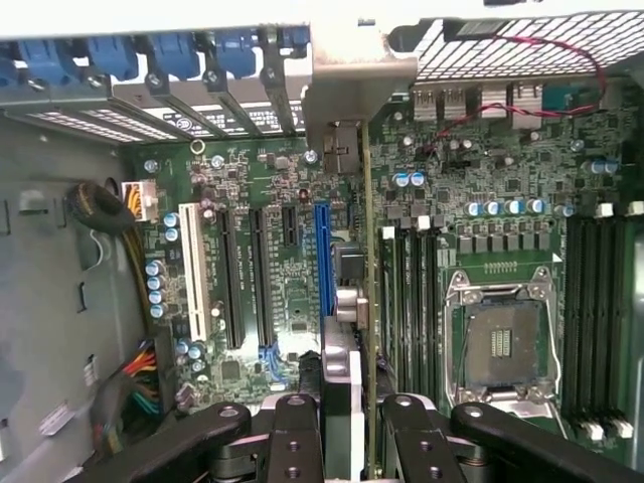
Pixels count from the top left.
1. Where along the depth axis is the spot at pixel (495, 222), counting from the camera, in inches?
Depth: 10.1 inches.
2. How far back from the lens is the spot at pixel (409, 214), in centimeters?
The spot at pixel (409, 214) sits about 25.2 centimeters away.
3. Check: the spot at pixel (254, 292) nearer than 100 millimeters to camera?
No.
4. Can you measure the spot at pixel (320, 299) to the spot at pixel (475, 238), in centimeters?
roughly 10.6 centimeters
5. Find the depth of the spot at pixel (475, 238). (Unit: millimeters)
It's 252 millimeters away.
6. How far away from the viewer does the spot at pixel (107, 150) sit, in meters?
The spot at pixel (107, 150) sits about 0.227 meters away.
